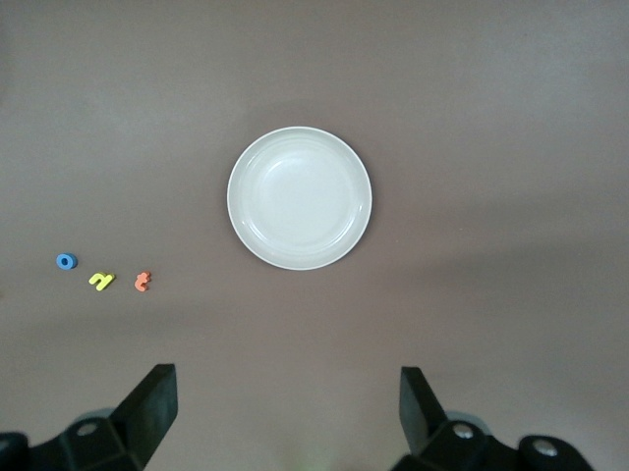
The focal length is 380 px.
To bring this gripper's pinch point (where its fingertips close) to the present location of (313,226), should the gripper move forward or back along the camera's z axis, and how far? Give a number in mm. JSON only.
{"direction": "forward", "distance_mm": 384}

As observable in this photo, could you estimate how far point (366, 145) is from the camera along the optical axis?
0.52m

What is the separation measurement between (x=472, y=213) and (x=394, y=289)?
0.516ft

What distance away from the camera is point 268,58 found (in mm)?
500

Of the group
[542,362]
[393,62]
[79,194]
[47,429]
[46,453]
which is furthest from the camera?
[47,429]

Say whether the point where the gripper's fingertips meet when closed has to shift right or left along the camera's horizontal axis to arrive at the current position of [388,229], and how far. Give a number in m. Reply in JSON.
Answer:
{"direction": "right", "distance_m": 0.114}

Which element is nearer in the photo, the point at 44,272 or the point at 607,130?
the point at 607,130

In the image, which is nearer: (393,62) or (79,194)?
(393,62)

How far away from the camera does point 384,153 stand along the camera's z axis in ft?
1.72

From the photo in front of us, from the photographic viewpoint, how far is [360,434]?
632 mm

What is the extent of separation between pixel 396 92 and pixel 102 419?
0.49 metres

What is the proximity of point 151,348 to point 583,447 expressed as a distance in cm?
72.2

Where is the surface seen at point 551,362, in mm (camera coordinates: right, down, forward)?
(367, 196, 588)

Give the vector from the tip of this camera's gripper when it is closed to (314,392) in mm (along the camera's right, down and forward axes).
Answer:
(8, 194, 453)

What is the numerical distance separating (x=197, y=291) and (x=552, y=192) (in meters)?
0.54

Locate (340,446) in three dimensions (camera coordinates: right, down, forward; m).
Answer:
(0.040, 0.356, 0.639)

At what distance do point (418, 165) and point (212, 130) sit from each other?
0.29m

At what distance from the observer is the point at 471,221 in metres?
0.54

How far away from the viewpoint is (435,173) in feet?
1.73

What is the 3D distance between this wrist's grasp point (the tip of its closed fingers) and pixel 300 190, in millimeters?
393

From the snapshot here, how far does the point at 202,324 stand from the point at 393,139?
399mm

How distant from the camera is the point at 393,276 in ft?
1.85

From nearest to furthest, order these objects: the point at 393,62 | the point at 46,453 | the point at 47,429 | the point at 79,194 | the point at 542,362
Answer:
the point at 46,453
the point at 393,62
the point at 79,194
the point at 542,362
the point at 47,429

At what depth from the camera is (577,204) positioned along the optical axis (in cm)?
53.2

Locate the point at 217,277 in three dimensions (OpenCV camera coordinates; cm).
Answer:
(-15.0, 6.1, 57.6)

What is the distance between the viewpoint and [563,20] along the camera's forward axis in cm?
47.9

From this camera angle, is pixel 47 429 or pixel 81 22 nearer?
pixel 81 22
